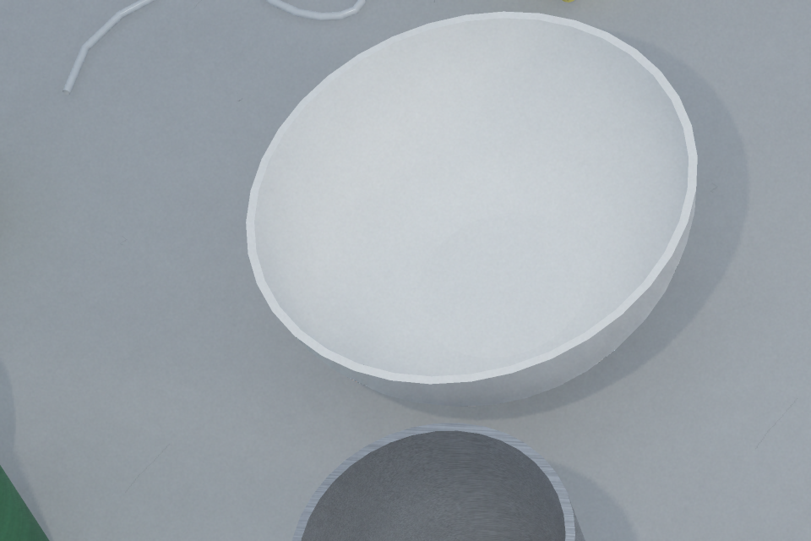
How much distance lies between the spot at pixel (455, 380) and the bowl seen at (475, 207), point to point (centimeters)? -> Measured in 3D, the distance from the spot at pixel (455, 380) to the bowl seen at (475, 207) is 12.6 cm.
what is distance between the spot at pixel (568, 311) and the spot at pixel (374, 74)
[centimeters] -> The distance from the spot at pixel (568, 311) to the spot at pixel (374, 74) is 11.1 cm.
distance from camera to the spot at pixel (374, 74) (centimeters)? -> The distance between the lens and the spot at pixel (374, 74) is 108.3 cm.
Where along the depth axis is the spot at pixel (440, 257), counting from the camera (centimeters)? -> Seen from the camera, the spot at pixel (440, 257) lies at a depth of 108.9 cm.
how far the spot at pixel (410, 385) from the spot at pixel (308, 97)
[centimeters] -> The Euclidean distance from the spot at pixel (410, 385) to the spot at pixel (308, 97) measures 13.3 cm.
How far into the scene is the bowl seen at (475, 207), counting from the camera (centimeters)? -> Seen from the camera, the bowl seen at (475, 207) lies at a depth of 109.7 cm.
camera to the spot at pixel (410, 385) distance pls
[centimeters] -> The scene depth at the spot at pixel (410, 385) is 99.2 cm.
